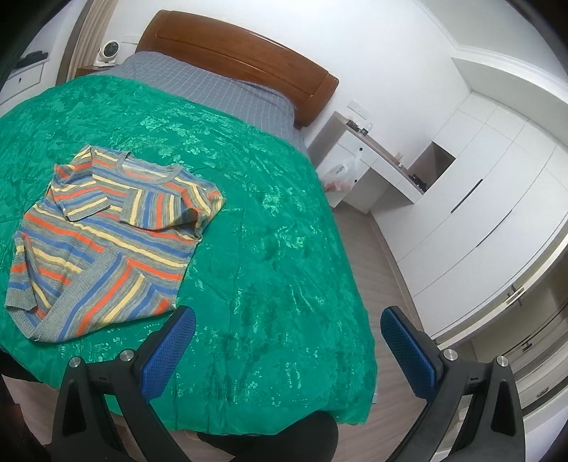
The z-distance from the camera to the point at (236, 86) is 1288 millimetres.
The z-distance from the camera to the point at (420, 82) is 1540 millimetres.
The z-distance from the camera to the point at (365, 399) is 352 millimetres.
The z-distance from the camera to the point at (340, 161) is 1722 millimetres.
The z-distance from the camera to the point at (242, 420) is 250 millimetres.
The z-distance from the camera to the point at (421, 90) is 1603 millimetres.
